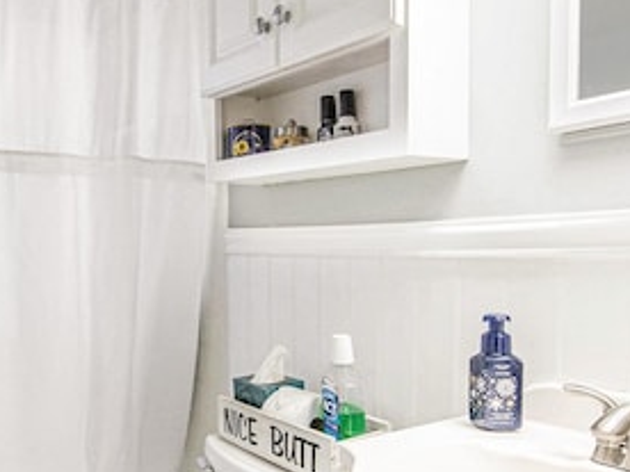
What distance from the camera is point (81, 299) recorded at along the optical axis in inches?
65.9

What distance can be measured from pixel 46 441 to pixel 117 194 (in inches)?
28.1

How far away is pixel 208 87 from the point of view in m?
1.50

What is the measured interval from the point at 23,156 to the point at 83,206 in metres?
0.21

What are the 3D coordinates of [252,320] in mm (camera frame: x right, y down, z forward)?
(-172, 223, 1669)

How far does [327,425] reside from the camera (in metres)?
1.19

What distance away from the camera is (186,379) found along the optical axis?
6.10ft

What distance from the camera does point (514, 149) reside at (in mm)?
1179

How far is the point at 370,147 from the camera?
122cm

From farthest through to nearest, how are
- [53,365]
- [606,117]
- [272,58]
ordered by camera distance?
1. [53,365]
2. [272,58]
3. [606,117]

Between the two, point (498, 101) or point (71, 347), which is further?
point (71, 347)

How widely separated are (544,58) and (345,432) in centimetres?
71

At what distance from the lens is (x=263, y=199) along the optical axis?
170 centimetres

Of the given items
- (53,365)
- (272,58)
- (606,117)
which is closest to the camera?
(606,117)

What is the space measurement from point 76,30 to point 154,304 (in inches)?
30.9

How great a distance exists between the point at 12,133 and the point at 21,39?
0.25m

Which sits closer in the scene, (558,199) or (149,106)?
(558,199)

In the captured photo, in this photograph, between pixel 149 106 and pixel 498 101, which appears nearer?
pixel 498 101

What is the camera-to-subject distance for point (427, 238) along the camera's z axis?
1.27 meters

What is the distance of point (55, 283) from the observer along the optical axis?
5.33ft

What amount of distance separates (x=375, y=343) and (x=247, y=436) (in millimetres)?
323

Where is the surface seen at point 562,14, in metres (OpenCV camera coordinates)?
(0.36, -0.33, 1.11)

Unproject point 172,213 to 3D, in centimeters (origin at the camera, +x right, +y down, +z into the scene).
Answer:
(-42, -7, 181)
